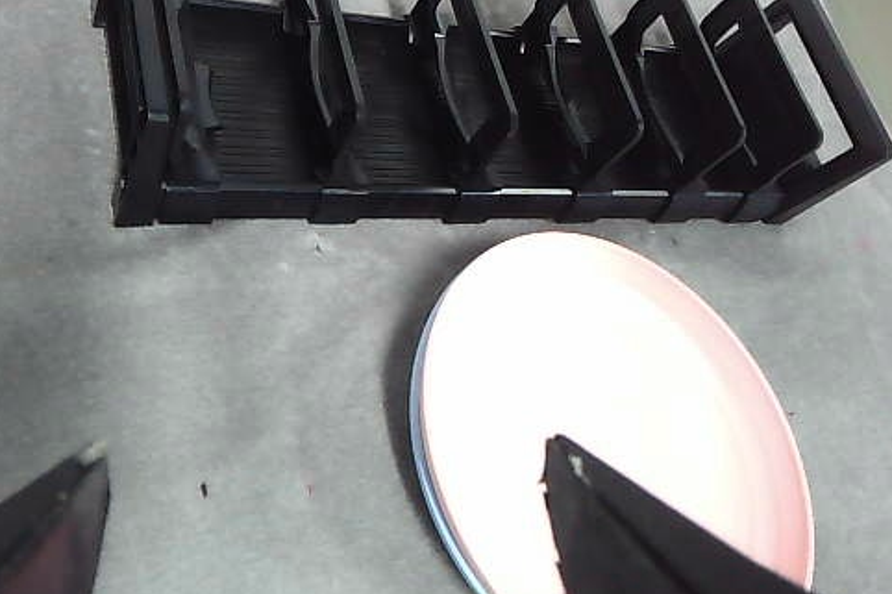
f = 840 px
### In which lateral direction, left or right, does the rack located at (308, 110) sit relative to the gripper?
left

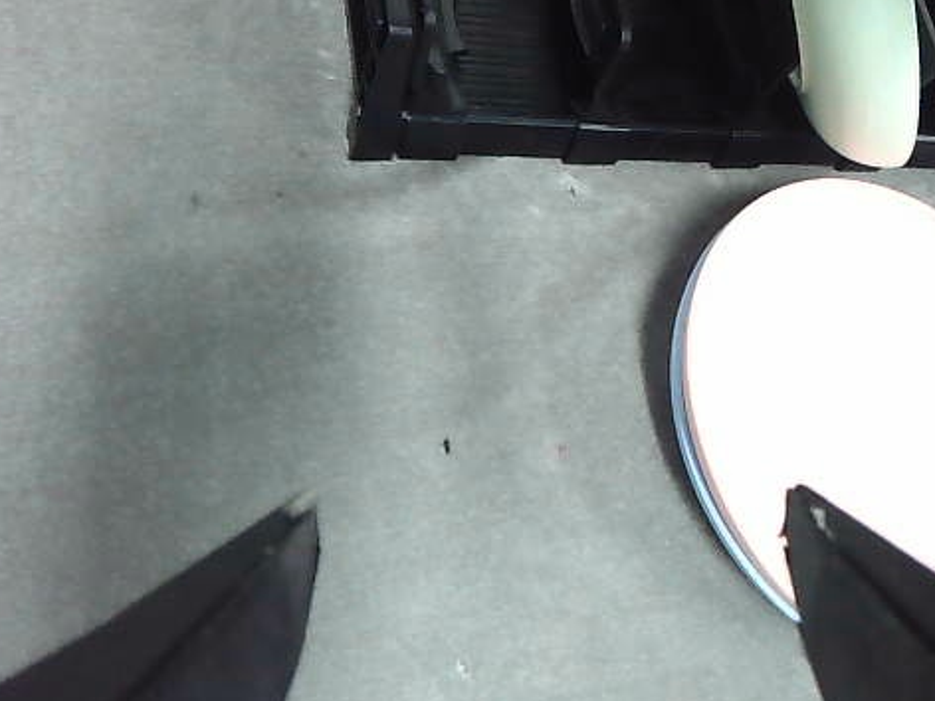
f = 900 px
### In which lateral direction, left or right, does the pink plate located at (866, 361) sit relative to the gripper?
right

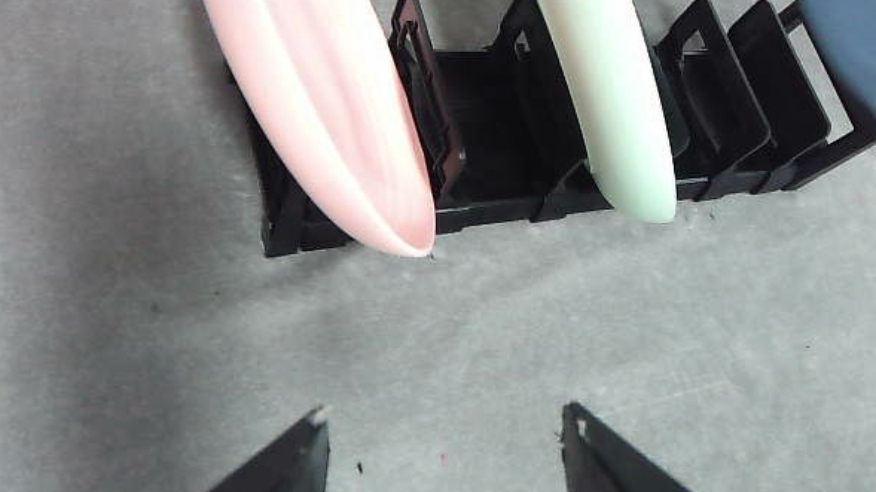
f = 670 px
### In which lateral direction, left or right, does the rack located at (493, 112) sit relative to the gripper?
right

